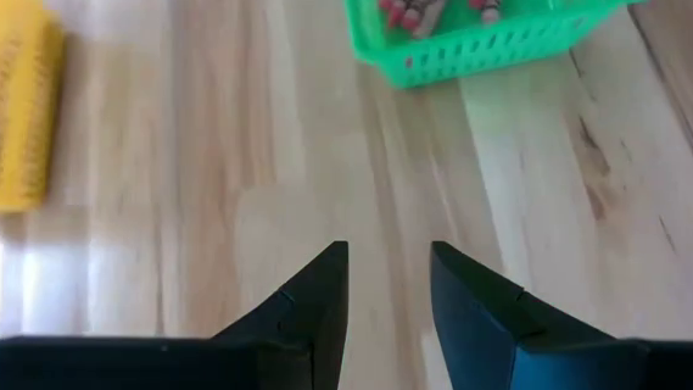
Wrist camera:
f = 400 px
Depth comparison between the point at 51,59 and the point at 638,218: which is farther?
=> point at 51,59
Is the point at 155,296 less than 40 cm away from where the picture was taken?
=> Yes.
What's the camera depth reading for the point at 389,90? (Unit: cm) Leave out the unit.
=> 21.1
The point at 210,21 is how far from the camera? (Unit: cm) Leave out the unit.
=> 24.6
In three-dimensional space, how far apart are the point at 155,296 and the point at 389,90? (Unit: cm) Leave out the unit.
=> 16.8
